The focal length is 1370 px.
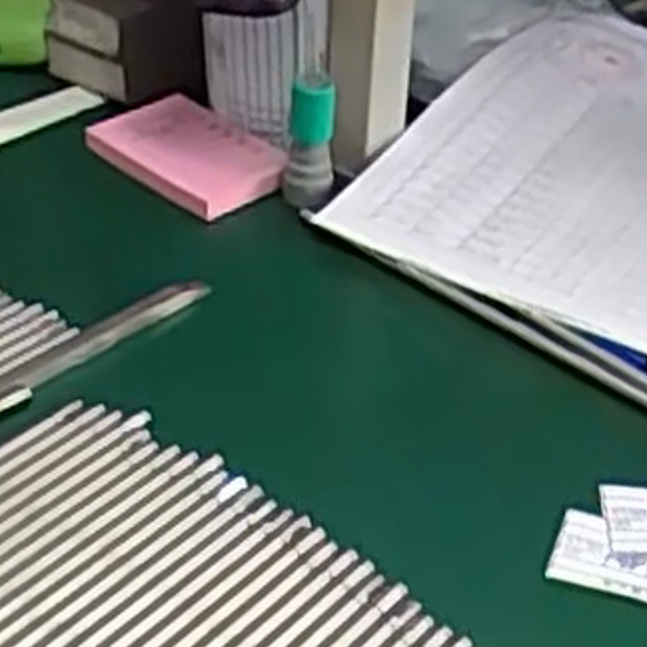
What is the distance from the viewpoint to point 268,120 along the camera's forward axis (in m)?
0.73

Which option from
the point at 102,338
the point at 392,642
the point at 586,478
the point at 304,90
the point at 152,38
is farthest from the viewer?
the point at 152,38

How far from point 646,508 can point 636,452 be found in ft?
0.10

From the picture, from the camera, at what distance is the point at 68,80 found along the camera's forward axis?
78.1 cm

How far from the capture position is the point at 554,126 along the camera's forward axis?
2.484ft

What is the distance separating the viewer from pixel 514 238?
0.67 metres

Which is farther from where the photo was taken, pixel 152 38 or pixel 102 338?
pixel 152 38

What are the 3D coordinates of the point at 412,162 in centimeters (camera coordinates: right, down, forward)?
(4.6, -8.2, 71.7)

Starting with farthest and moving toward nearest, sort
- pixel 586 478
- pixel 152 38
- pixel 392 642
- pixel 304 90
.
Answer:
pixel 152 38 → pixel 304 90 → pixel 586 478 → pixel 392 642

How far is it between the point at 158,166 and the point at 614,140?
0.25 meters

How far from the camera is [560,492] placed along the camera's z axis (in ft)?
1.76

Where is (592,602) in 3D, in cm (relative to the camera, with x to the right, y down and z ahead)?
(9.9, 10.2, 49.6)

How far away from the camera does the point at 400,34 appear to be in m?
0.70

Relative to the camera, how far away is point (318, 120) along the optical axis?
0.68m

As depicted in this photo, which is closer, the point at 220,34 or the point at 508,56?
the point at 220,34

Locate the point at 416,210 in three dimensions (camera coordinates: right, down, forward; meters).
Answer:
(0.046, -0.055, 0.685)

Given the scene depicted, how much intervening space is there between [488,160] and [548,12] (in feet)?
0.60

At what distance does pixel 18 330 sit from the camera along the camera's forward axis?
1.957 feet

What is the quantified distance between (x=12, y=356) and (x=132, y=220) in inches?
5.24

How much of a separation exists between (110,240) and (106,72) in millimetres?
133

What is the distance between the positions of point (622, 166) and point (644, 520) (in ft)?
0.88

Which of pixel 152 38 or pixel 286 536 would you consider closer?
pixel 286 536

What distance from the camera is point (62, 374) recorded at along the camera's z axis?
587 millimetres
